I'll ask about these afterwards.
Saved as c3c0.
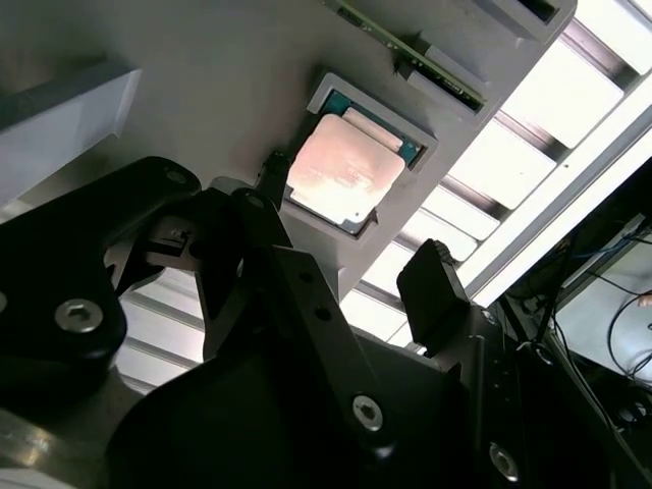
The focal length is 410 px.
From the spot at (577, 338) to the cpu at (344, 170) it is 138.0 centimeters.
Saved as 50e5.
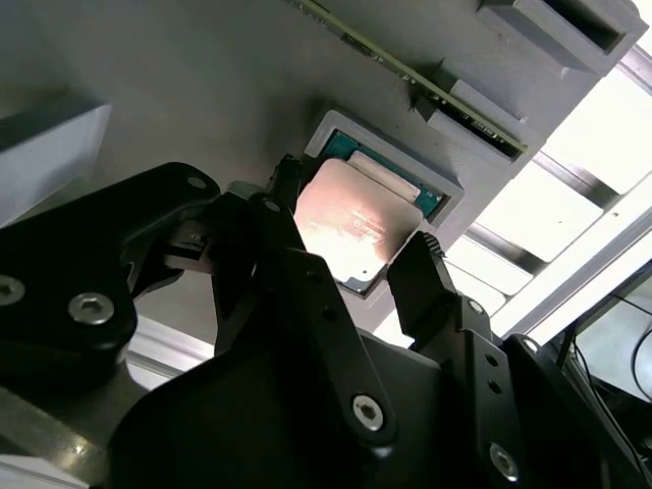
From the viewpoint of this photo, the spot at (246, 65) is 13.6 centimeters away.
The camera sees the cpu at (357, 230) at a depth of 15.1 centimeters.
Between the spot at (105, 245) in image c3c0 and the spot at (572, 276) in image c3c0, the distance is 113.6 centimeters.
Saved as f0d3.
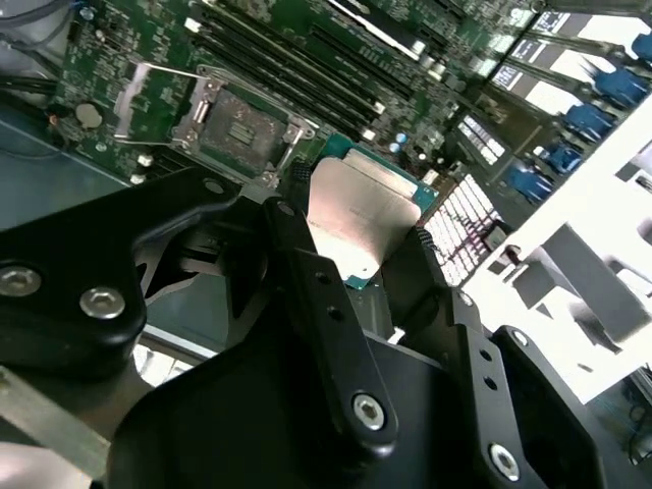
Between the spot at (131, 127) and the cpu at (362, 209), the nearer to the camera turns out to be the cpu at (362, 209).
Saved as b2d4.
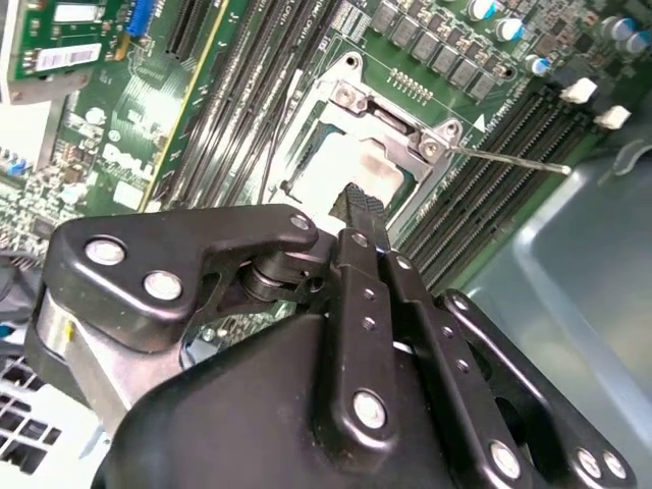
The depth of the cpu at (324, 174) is 19.4 centimeters.
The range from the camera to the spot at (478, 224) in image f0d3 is 25.8 centimeters.
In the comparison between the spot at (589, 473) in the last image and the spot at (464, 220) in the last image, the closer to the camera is the spot at (589, 473) in the last image.
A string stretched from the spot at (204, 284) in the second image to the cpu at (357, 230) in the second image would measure 7.9 centimeters.
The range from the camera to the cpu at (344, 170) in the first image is 17.8 centimeters.
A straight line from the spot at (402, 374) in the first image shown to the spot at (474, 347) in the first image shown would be 2.4 centimeters long.
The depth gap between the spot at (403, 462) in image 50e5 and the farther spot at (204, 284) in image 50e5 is 12.4 centimeters.
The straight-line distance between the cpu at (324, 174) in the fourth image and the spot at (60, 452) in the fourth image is 21.7 centimeters.
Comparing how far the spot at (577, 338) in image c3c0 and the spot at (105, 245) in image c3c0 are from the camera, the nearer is the spot at (105, 245) in image c3c0.
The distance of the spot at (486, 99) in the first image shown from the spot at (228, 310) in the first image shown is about 12.2 centimeters.
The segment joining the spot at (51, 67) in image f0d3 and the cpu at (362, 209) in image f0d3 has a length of 32.0 centimeters.
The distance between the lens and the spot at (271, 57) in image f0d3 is 30.0 centimeters.
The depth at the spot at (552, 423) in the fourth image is 8.6 centimeters.
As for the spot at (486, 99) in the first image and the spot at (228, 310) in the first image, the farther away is the spot at (486, 99) in the first image.
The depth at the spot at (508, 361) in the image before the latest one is 10.6 centimeters.
